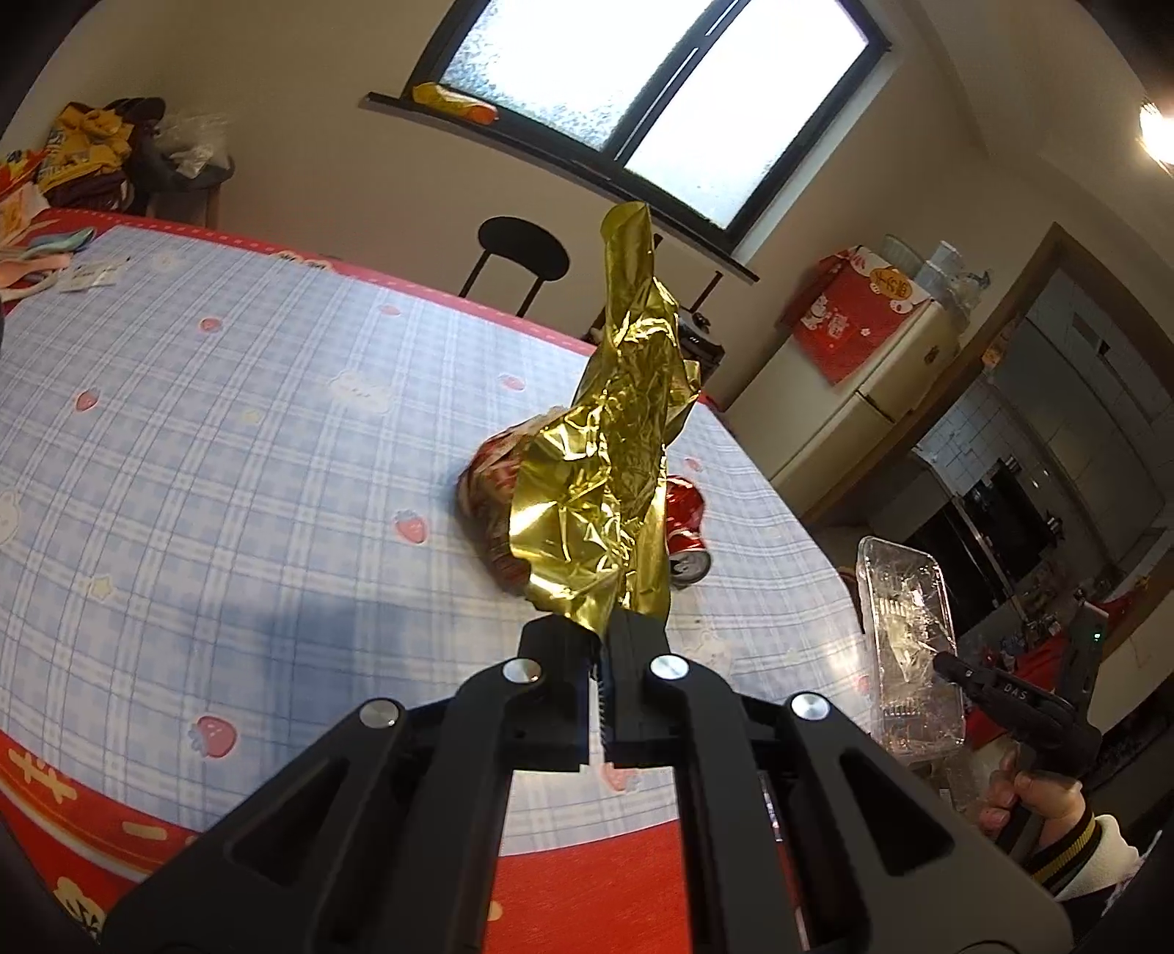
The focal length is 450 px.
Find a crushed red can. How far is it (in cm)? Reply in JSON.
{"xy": [690, 561], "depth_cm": 39.8}
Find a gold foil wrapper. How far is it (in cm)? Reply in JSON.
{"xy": [588, 494], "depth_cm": 10.1}
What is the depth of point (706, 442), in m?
0.685
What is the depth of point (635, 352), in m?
0.112
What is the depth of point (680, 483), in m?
0.439
